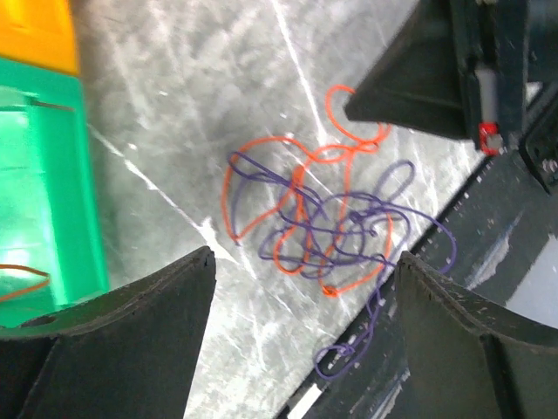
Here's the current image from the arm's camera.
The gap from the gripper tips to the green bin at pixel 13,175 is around 6.4 in.
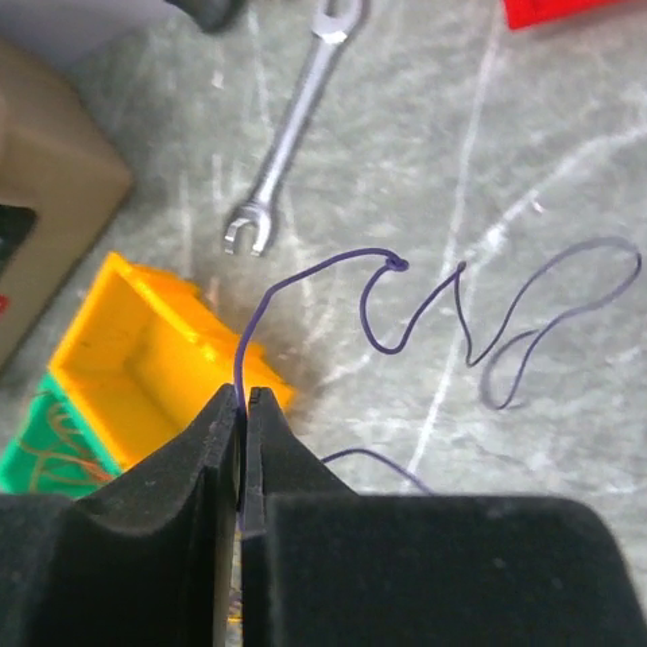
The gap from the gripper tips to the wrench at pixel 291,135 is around 14.3 in.
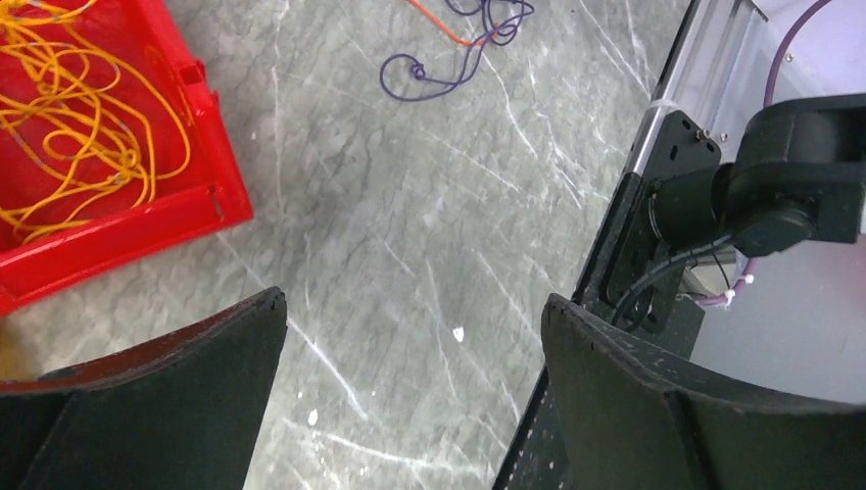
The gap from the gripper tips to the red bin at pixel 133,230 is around 5.6 in.
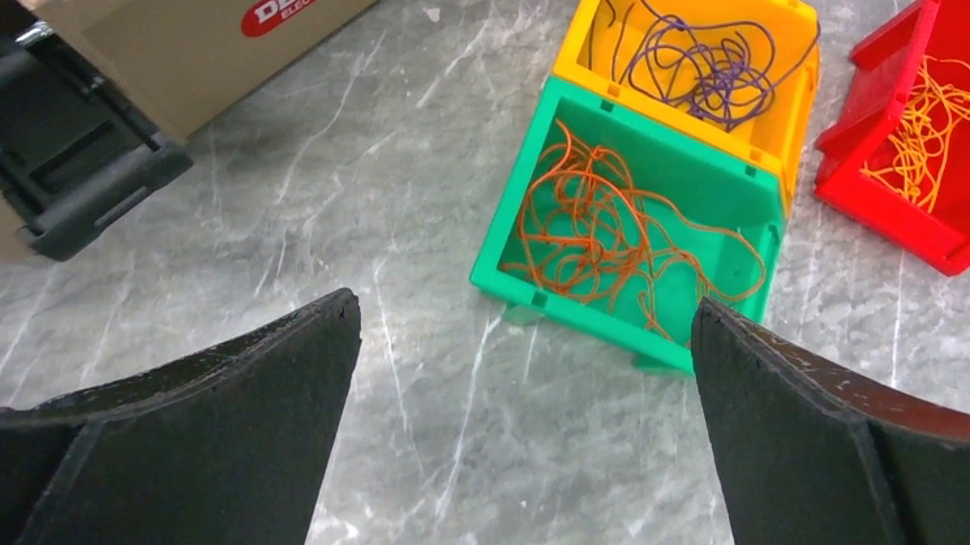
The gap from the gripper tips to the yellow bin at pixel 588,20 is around 8.4 in.
